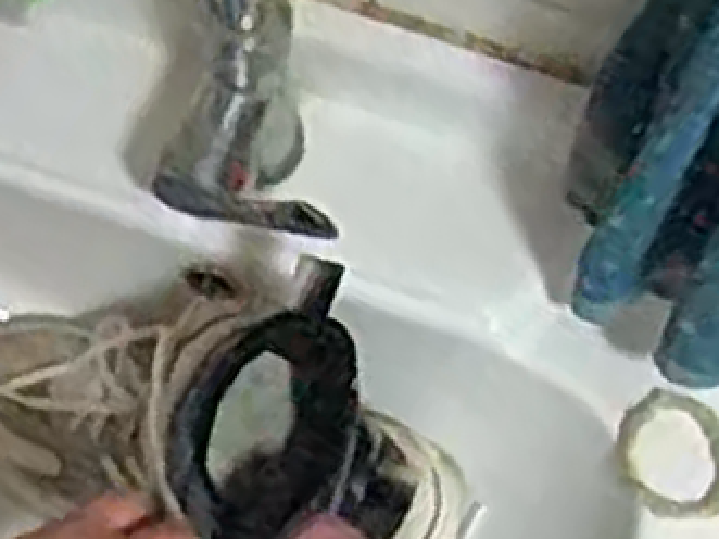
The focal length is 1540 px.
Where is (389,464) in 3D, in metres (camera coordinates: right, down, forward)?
(0.014, 0.093, 0.734)

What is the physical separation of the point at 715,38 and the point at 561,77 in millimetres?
210

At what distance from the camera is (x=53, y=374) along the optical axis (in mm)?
789

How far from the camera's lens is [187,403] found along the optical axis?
65.8cm

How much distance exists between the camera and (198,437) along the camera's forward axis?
0.653 m

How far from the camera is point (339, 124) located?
781 mm

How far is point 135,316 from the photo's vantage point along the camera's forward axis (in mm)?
799

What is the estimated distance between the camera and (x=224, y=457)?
70.6 centimetres

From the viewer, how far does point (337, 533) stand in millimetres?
594

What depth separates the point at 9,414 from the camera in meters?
0.788

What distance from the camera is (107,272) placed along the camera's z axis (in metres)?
0.848

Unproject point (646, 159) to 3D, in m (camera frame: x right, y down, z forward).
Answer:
(0.111, -0.042, 0.600)

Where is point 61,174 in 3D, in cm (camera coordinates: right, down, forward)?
(-16.1, -5.1, 82.8)
